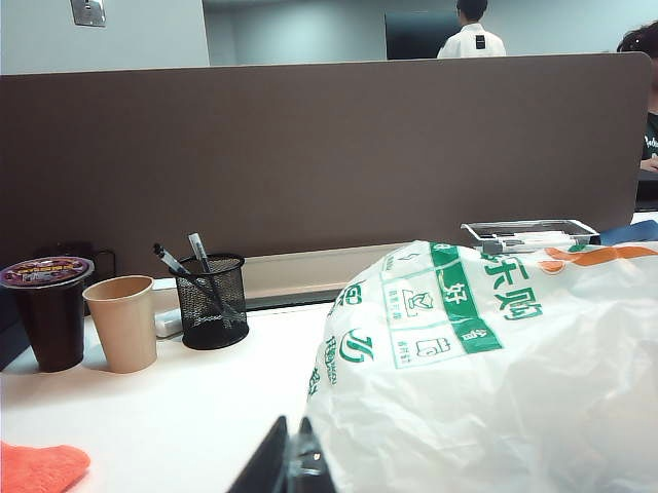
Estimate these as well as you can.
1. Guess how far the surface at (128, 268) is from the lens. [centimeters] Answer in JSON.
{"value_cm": 76.3}
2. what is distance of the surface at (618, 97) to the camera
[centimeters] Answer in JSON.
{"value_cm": 80.7}
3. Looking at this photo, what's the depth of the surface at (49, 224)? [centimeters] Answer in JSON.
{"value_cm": 72.5}
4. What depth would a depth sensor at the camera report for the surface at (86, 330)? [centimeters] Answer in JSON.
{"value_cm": 64.7}
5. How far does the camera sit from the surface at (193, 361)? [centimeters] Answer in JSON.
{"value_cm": 55.0}
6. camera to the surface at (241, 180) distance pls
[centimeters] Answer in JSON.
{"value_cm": 74.8}
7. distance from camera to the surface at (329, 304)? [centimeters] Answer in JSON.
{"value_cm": 68.9}
